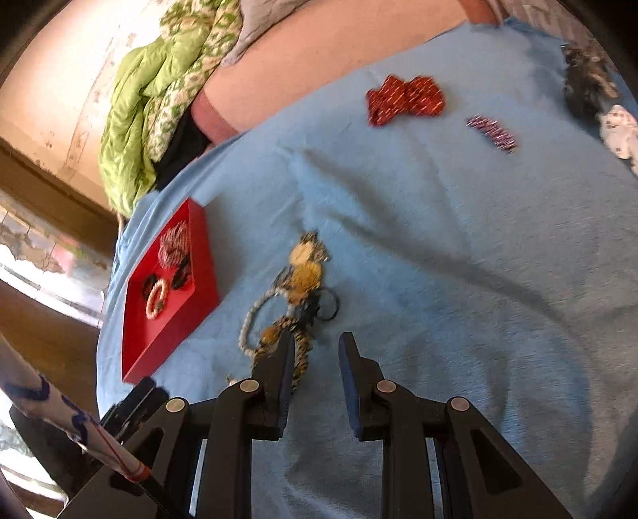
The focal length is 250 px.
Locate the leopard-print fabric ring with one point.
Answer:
(297,351)

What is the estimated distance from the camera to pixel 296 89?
416 millimetres

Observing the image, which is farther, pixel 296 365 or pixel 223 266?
pixel 223 266

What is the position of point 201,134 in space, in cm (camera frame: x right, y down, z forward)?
(-32.0, -39.9, 55.5)

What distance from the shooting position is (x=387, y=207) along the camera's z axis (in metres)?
0.183

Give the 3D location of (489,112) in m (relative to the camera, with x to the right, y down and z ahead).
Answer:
(0.172, -0.161, 0.154)

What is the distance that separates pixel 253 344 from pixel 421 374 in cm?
13.9

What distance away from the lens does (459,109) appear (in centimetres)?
17.7

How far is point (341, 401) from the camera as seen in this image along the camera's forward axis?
139 millimetres

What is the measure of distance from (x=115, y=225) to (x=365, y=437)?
1444 millimetres

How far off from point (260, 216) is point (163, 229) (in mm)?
246

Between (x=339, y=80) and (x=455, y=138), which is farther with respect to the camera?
(x=339, y=80)

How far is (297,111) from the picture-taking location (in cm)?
36.8

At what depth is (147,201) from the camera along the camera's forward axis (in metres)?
0.607

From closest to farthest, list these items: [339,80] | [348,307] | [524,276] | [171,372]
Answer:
[524,276], [348,307], [171,372], [339,80]

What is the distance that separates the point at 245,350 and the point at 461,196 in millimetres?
214

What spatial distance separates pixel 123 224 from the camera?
29.36 inches

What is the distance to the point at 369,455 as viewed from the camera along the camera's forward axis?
0.112m
